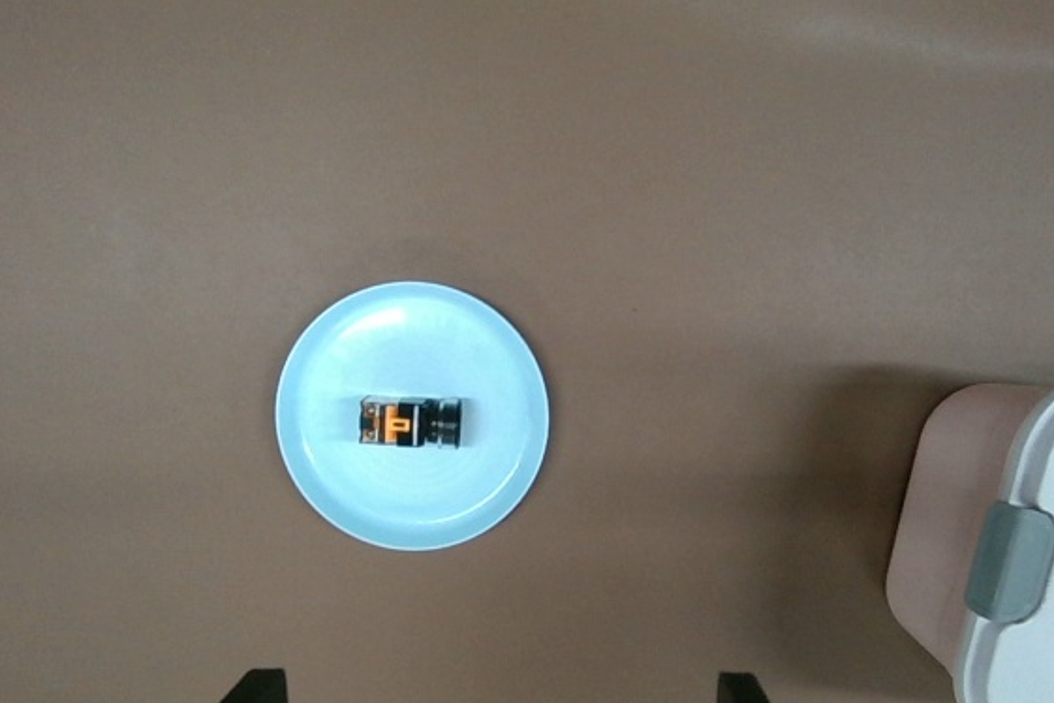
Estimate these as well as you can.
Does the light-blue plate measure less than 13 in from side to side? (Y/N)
Y
